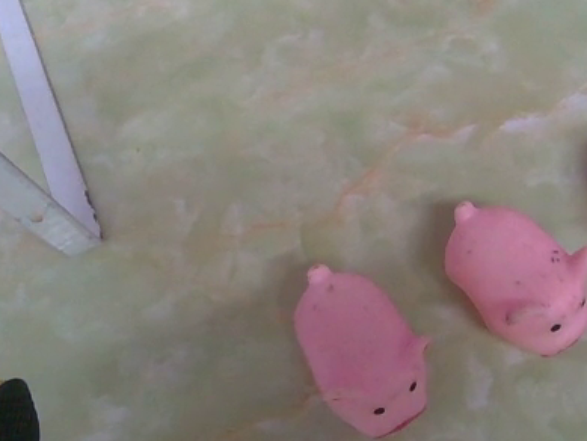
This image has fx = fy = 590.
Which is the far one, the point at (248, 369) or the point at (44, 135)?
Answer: point at (44, 135)
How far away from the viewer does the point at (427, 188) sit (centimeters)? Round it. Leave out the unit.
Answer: 20
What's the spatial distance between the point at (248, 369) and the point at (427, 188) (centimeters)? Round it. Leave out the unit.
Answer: 8
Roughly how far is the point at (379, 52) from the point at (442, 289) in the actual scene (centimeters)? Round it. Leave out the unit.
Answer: 9
